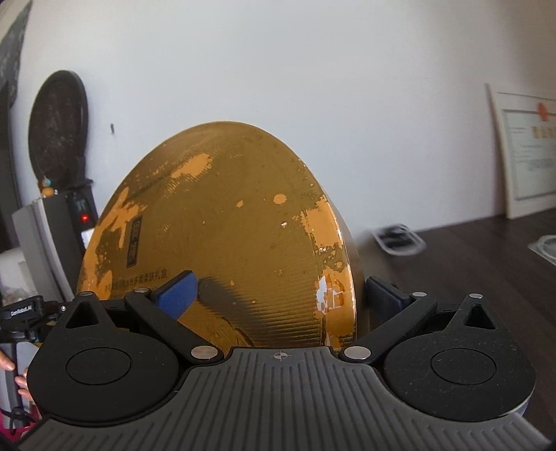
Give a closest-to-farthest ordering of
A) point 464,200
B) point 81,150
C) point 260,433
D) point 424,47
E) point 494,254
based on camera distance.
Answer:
point 260,433 → point 494,254 → point 424,47 → point 464,200 → point 81,150

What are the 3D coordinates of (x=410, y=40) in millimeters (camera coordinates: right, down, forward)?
(268, -382, 403)

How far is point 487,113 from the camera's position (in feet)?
1.357

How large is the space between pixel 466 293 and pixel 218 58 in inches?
24.57

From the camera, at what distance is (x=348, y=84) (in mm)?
456

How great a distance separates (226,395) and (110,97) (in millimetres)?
764

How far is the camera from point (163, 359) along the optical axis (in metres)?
0.053

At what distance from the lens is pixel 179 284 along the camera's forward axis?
11.3 cm

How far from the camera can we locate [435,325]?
78mm

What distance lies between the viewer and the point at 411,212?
0.503m

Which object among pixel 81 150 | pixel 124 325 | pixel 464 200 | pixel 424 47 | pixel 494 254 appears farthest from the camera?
pixel 81 150

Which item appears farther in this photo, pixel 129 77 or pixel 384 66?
pixel 129 77

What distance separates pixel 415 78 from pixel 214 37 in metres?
0.446

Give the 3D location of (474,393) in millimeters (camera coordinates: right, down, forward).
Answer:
(40, 37, 34)

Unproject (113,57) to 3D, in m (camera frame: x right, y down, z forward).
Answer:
(-0.477, -0.453, 0.497)

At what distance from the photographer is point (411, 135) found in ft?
1.519

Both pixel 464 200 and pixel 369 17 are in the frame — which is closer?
pixel 369 17

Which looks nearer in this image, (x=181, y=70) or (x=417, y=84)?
(x=417, y=84)

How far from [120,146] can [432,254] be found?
0.743 meters

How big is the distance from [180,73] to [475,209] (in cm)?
74.4

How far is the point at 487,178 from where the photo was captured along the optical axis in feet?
1.485

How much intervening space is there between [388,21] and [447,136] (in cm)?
28.0

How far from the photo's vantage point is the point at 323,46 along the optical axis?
0.440m
